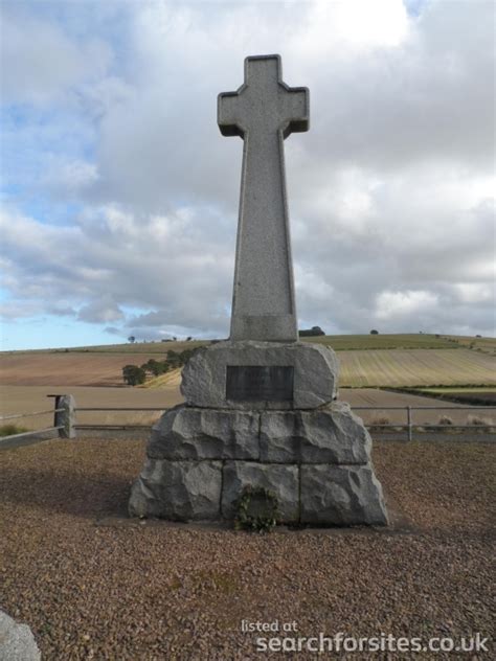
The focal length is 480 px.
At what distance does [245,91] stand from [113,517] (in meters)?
5.40

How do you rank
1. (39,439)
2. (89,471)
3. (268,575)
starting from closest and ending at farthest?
(268,575) → (89,471) → (39,439)

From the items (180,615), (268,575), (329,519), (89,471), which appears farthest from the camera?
(89,471)

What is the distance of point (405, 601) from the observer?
3.41 meters

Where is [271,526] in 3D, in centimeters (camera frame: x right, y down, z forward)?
(24, 201, 493)

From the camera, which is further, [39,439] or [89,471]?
[39,439]

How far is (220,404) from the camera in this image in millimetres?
5391

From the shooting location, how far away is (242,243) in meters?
5.93

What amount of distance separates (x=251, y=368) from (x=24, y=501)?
344 cm

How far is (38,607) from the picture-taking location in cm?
330

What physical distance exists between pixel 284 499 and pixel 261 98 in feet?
16.0

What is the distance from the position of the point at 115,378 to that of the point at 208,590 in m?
37.2

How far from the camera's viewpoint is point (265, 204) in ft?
19.6

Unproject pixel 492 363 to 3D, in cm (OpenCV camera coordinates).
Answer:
(2181, 294, 4288)

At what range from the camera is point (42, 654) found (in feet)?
9.29

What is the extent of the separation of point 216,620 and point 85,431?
10549 mm

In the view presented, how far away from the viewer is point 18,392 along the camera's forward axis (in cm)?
3086

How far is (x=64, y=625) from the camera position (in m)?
3.09

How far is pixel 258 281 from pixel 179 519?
9.38 ft

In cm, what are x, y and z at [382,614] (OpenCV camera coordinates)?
(90, 191, 323)

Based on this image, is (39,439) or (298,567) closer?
(298,567)

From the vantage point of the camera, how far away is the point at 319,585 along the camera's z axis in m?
3.65

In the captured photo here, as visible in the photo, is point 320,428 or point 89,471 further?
point 89,471
